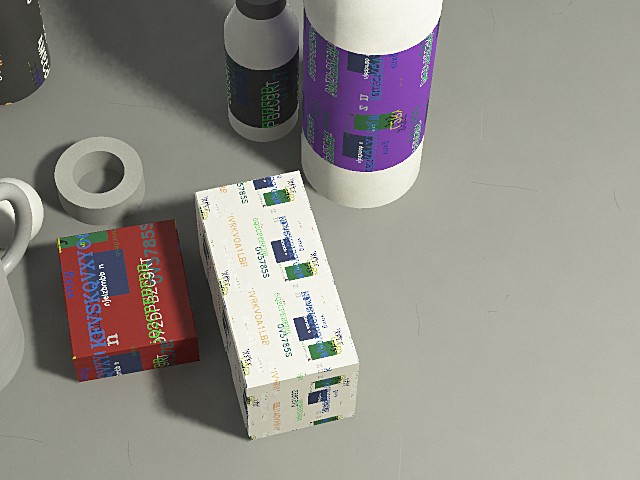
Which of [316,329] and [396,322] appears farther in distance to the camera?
[396,322]

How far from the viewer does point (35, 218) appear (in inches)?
34.00

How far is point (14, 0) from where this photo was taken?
0.867m

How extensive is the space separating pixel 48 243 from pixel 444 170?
25.2 cm

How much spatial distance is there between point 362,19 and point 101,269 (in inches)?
8.56

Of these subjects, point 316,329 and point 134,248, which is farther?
point 134,248

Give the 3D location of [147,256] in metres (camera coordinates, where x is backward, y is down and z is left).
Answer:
(-0.848, 0.010, 0.101)

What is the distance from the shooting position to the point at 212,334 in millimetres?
857

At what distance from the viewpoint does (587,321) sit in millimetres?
866

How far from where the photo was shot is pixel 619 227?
0.902m

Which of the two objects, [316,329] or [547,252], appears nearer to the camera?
[316,329]

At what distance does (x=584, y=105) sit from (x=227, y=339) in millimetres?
300

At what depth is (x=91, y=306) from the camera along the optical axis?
83.0 cm

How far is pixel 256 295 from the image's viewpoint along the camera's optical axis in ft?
2.601

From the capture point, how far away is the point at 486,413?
833 mm

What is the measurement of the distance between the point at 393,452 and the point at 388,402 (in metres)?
0.031

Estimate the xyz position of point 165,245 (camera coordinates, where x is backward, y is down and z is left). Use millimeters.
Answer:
(-852, 3, 91)

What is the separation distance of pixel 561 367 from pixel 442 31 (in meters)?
0.260

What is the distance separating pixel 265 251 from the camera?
808mm

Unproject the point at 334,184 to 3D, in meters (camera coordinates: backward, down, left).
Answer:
(-0.891, -0.034, -0.009)

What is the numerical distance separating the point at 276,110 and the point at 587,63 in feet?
0.719
